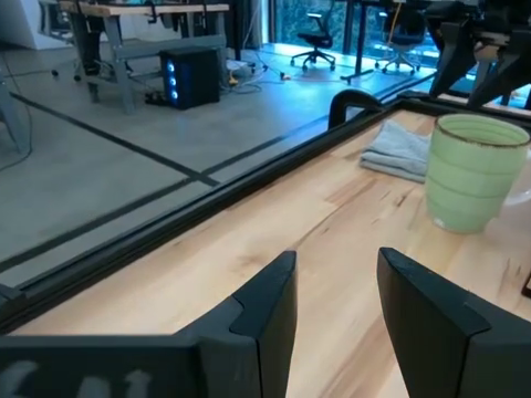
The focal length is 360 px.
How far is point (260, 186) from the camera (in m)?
0.440
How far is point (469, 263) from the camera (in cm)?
33.3
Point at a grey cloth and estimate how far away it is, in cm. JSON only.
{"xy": [394, 156], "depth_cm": 49.2}
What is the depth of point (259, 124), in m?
3.119
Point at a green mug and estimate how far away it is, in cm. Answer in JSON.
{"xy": [480, 153], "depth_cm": 31.1}
